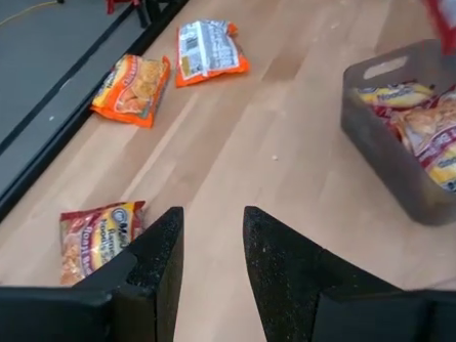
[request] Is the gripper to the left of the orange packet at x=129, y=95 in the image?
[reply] No
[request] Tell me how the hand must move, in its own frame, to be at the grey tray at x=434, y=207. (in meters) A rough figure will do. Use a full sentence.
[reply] In gripper coordinates, the offset from the fingertips to the grey tray at x=434, y=207 is 0.24 m to the right, 0.10 m down and 0.19 m forward.
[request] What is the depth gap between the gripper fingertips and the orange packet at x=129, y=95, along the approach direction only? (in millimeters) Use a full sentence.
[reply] The remaining forward travel before the fingers are even with the orange packet at x=129, y=95 is 434 mm.
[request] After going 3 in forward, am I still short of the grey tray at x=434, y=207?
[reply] Yes
